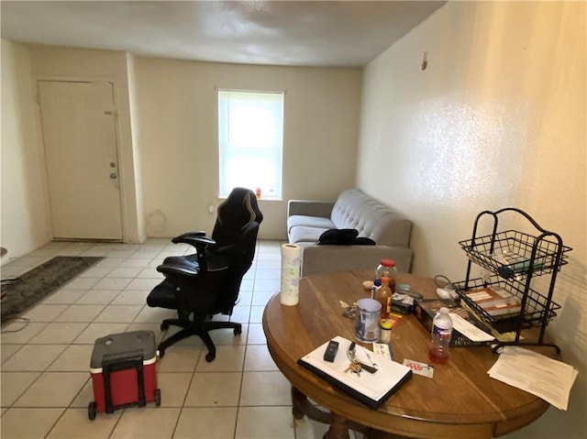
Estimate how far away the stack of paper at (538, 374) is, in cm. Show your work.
Opposite edges: (498, 356), (571, 390)
Actual span ≈ 24.5 cm
Span in the image = sqrt((571 - 498)^2 + (390 - 356)^2) = 81 px
Focal length ≈ 360 px
Depth = focal length * actual span / span in the image = 360 * 24.5 / 81 = 108.9 cm
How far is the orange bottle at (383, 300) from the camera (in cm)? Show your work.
Opposite edges: (383, 276), (383, 319)
Actual span ≈ 17.0 cm
Span in the image = 319 - 276 = 43 px
Depth = focal length * actual span / span in the image = 360 * 17.0 / 43 = 142.3 cm
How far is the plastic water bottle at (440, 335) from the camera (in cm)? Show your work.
Opposite edges: (444, 307), (437, 363)
Actual span ≈ 18.5 cm
Span in the image = sqrt((444 - 437)^2 + (363 - 307)^2) = 56 px
Depth = focal length * actual span / span in the image = 360 * 18.5 / 56 = 118.9 cm
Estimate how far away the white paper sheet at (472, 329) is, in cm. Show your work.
Opposite edges: (448, 314), (492, 341)
Actual span ≈ 18.2 cm
Span in the image = sqrt((492 - 448)^2 + (341 - 314)^2) = 52 px
Depth = focal length * actual span / span in the image = 360 * 18.2 / 52 = 126.0 cm
